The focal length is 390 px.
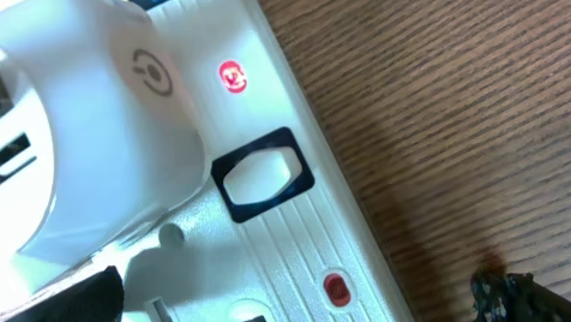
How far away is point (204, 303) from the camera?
9.5cm

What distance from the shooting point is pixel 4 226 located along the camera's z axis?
67 millimetres

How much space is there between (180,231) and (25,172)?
0.125 ft

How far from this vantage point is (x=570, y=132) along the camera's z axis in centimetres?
8.7

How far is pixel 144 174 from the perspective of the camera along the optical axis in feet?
0.21

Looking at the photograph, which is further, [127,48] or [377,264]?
[377,264]

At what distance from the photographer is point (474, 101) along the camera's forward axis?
3.67 inches

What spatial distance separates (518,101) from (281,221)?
64mm

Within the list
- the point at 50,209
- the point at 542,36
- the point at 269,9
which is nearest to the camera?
the point at 50,209

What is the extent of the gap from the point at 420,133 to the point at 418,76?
0.01m

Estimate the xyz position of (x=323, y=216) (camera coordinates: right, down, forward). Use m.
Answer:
(0.009, 0.013, 0.089)

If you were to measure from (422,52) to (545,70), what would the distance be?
1.13 inches

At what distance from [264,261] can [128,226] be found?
0.03 meters

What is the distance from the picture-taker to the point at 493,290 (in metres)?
0.09

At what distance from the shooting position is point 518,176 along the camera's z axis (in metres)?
0.09

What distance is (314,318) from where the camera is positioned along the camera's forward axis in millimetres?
89

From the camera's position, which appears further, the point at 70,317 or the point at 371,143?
the point at 371,143

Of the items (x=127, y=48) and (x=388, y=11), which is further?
(x=388, y=11)

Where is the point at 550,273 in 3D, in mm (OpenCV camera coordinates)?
(65, 28, 92)

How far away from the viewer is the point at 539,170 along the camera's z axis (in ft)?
0.30

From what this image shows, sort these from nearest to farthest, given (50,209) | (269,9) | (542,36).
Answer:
1. (50,209)
2. (542,36)
3. (269,9)

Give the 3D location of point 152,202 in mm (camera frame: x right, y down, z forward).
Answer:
(-23, 7, 71)
